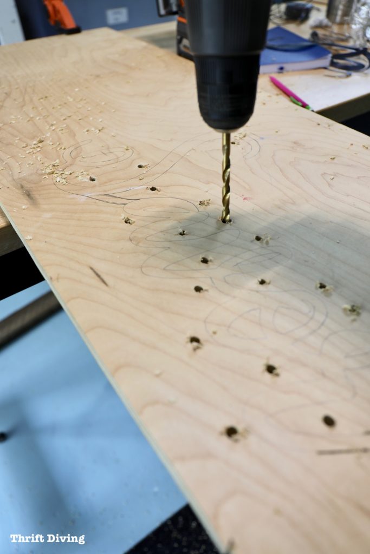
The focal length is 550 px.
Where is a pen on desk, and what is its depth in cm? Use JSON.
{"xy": [290, 93], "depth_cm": 72.5}
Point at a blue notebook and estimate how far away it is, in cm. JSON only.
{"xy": [291, 54], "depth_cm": 81.9}
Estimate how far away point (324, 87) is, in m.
0.751
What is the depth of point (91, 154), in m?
0.601
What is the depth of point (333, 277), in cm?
45.9
